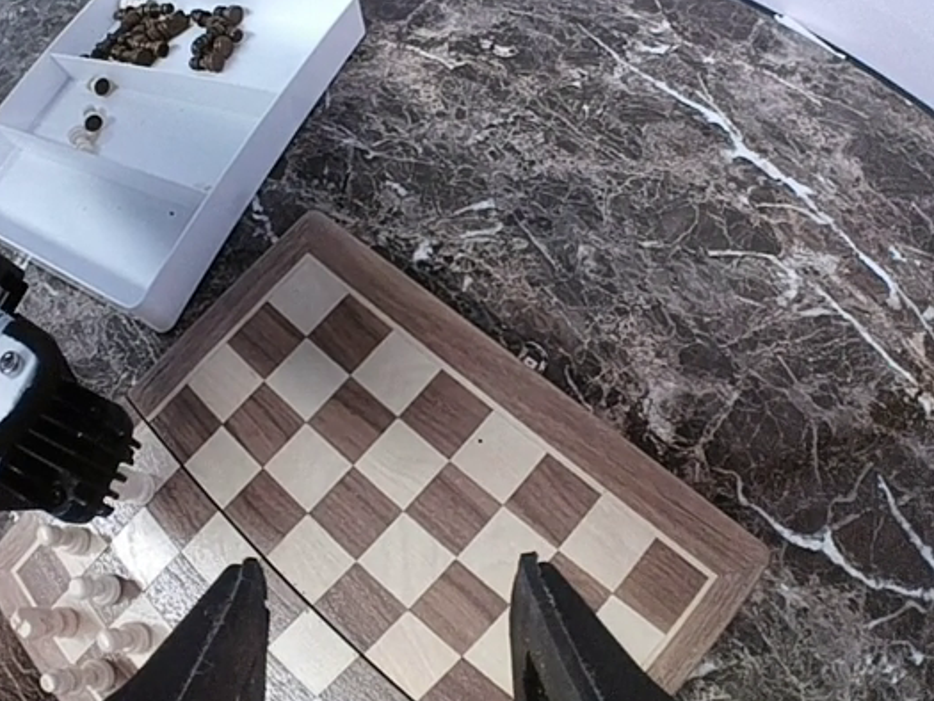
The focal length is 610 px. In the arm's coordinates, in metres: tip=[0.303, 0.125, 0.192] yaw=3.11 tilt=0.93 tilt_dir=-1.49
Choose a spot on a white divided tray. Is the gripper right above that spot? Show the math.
White divided tray: at (128, 219)
Where the gripper would land: (449, 582)
Gap right in the image ≈ -0.204 m
Gap up in the image ≈ 0.216 m
Image right, in the arm's axes = (cos(yaw), sin(yaw)) = (cos(3.11), sin(3.11)) = (-1.000, 0.032)
Image up, in the arm's axes = (-sin(yaw), cos(yaw)) = (-0.032, -1.000)
Move = gap right × image right + gap up × image up = -0.204 × (-1.000, 0.032) + 0.216 × (-0.032, -1.000) = (0.197, -0.223) m
Target = tip + move = (0.303, 0.125) + (0.197, -0.223) = (0.500, -0.098) m
Distance to move = √(0.197² + (-0.223)²) = 0.298 m
Lined up (within 0.02 m)? 0.298 ≥ 0.02, so no
